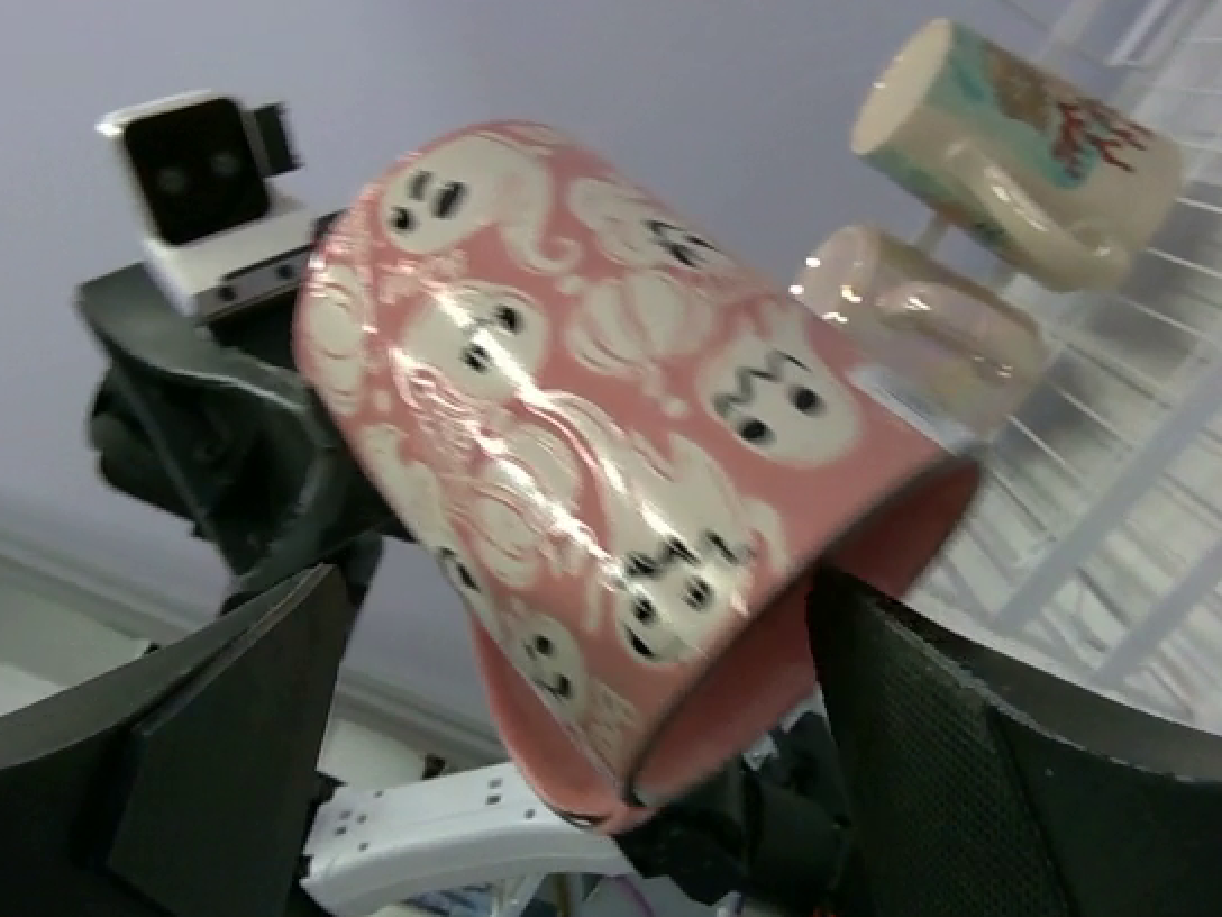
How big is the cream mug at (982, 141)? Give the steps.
Physical size: about 15.6 cm
Edges: (877, 81), (1152, 239)
Size in the image = sqrt((1152 - 877)^2 + (239 - 81)^2) = 317 px
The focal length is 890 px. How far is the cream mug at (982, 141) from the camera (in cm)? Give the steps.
Depth = focal length * physical size / size in the image = 890 * 15.6 / 317 = 43.8 cm
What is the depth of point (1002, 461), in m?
0.526
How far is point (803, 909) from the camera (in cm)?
48.7
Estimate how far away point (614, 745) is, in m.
0.129
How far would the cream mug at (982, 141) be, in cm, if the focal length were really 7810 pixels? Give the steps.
Depth = focal length * physical size / size in the image = 7810 * 15.6 / 317 = 384.3 cm
